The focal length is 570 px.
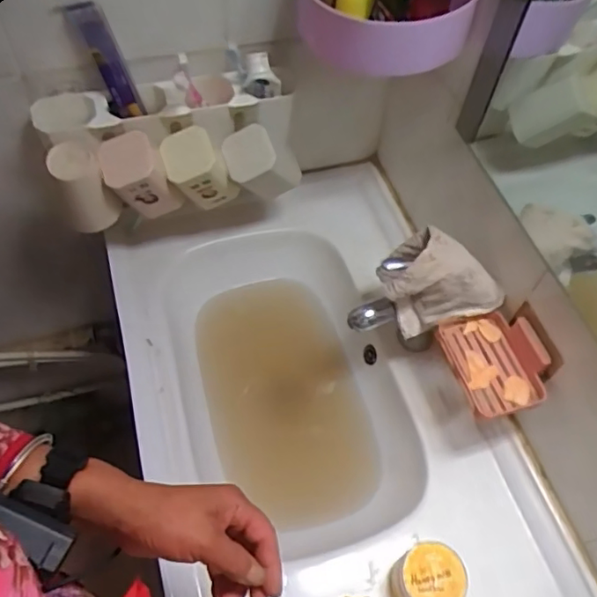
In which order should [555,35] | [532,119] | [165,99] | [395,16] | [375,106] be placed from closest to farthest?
[395,16], [555,35], [165,99], [375,106], [532,119]

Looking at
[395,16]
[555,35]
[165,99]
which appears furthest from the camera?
[165,99]

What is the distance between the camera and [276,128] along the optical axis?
750mm

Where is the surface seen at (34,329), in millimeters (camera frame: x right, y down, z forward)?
(-479, 57, 1040)

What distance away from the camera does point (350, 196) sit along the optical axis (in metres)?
0.923

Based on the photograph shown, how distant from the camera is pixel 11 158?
70.2 cm

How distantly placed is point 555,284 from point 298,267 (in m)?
0.377

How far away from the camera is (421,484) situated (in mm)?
723

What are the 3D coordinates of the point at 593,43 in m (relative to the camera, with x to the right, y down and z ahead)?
(0.429, -0.371, 0.833)

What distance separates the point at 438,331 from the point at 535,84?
438 millimetres

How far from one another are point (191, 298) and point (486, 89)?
0.494 meters

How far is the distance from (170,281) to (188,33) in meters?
0.342

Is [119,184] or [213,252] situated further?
[213,252]

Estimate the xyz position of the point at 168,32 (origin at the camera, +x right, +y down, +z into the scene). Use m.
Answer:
(-0.176, -0.362, 0.777)

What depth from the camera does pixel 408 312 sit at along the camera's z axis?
69.6 cm

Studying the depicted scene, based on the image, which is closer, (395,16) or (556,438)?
(395,16)

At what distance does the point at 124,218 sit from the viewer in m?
0.854

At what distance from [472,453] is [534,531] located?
0.361ft

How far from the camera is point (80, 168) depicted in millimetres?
640

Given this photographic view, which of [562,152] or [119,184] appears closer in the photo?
[119,184]

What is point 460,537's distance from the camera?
0.676 meters

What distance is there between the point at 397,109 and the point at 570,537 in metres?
0.570

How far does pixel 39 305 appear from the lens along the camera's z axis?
3.283 ft
